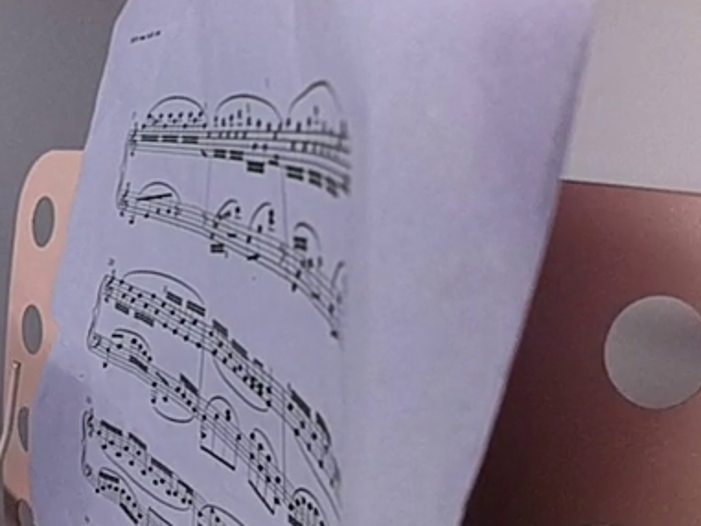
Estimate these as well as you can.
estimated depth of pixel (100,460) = 178 mm
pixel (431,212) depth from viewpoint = 71 mm
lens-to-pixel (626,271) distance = 104 mm
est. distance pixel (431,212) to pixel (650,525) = 73 mm
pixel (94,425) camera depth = 181 mm
